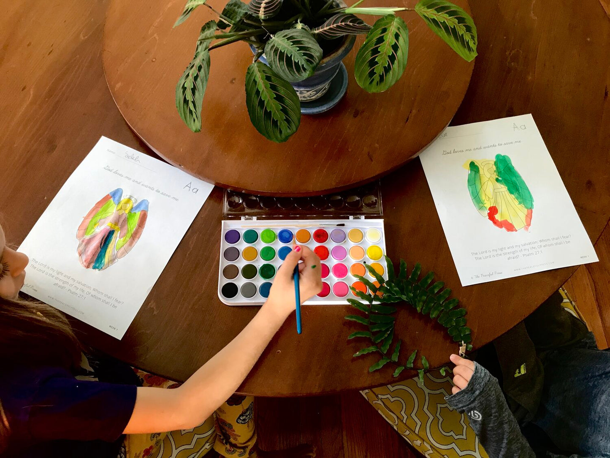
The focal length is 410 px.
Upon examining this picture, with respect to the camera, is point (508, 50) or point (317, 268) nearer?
point (317, 268)

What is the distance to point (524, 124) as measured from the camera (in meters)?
0.87

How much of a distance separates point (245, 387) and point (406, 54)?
1.94ft

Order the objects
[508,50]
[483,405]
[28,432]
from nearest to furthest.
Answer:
[28,432] → [483,405] → [508,50]

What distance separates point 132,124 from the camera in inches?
32.5

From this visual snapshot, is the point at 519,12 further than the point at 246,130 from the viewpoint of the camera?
Yes

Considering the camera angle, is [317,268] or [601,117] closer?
[317,268]

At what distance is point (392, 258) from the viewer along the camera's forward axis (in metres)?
0.78

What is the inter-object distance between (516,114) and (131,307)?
0.88 metres

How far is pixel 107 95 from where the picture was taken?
90 cm

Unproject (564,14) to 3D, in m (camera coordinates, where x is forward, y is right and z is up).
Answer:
(0.96, 0.61, 0.50)

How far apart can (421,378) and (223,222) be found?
1.51 feet

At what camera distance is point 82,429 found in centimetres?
65

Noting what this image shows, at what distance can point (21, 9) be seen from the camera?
98cm

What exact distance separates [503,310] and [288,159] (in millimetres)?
487

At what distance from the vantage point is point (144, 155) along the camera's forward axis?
857 mm

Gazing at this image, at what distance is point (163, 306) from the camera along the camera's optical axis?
0.75 metres

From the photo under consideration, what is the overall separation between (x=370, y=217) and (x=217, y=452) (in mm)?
900

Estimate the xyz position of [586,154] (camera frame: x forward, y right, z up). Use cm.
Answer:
(84, 58, 15)

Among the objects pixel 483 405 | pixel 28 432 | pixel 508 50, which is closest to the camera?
pixel 28 432

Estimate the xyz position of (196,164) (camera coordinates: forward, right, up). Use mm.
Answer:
(796, -212, 126)

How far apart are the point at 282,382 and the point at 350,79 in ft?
2.00

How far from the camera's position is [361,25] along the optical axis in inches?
23.6
